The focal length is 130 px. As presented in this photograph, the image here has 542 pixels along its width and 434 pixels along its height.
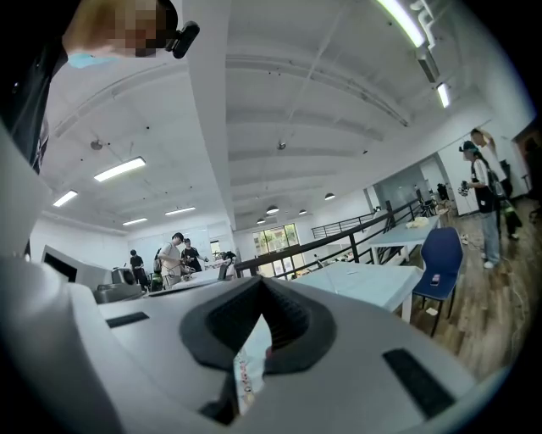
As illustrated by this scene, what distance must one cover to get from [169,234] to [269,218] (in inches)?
210.80

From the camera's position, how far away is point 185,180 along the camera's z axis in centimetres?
377.1

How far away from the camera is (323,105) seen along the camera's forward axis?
215.6 centimetres

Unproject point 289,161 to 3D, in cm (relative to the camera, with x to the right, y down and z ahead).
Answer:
(83.8, -193.2, 423.5)

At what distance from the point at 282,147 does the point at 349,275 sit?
2384 mm

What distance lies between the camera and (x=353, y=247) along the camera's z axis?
4.856 feet

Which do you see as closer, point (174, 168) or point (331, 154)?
point (174, 168)

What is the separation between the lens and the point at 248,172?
438.2cm

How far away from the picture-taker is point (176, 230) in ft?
15.916

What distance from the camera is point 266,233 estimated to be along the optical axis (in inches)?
303.52

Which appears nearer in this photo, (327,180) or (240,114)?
(240,114)

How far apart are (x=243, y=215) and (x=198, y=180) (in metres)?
3.929

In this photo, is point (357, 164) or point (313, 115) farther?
point (357, 164)

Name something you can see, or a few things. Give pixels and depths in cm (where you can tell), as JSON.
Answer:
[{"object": "pale-clothed table", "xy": [359, 281], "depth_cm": 68.3}, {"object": "standing person", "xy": [484, 197]}, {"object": "blue chair", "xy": [440, 253]}]

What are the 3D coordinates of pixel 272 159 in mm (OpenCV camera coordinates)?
(227, -1850, 3956)

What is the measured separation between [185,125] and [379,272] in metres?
3.508

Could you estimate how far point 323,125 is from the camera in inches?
106.53

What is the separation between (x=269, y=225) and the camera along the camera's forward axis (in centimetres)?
777.2
